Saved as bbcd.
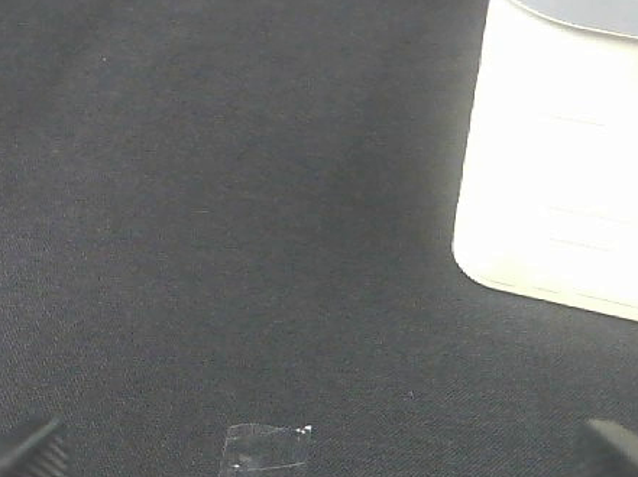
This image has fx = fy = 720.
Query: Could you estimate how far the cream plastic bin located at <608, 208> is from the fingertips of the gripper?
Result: 25 cm.
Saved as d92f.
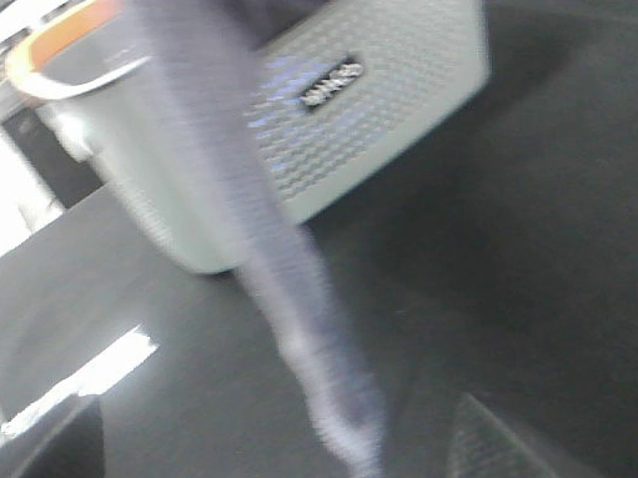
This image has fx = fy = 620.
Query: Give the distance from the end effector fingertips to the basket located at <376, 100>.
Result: 40 cm.
